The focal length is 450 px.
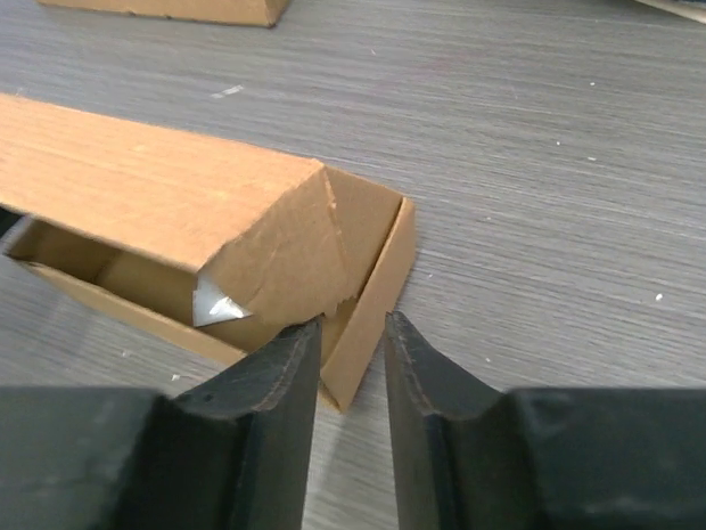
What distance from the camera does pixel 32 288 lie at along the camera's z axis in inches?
10.80

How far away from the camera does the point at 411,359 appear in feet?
0.33

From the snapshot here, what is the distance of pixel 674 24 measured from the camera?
0.30 meters

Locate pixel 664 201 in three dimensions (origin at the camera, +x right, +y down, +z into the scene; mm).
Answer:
(171, -35, 240)

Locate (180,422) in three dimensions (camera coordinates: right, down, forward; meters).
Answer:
(-0.016, 0.015, 0.041)

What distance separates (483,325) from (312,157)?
152mm

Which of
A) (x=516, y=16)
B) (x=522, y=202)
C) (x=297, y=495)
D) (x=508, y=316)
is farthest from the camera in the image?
(x=516, y=16)

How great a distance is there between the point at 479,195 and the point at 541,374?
10.6 centimetres

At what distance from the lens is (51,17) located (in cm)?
42.1

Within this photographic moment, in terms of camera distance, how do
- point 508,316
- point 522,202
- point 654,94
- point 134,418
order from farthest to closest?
point 654,94, point 522,202, point 508,316, point 134,418

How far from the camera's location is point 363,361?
0.670ft

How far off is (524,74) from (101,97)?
0.32 metres

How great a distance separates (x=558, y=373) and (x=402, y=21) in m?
0.28

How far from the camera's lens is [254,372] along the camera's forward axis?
9.1 centimetres

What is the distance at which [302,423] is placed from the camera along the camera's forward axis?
10.1 centimetres

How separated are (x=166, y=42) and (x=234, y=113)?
0.387 ft

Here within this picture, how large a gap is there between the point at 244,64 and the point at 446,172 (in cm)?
19.0

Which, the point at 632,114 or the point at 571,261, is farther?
the point at 632,114

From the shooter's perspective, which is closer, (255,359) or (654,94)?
(255,359)

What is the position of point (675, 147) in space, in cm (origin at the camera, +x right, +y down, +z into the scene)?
(18.8, -6.8, 25.5)

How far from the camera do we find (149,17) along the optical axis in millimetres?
398

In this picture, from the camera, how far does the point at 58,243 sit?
22.8 cm
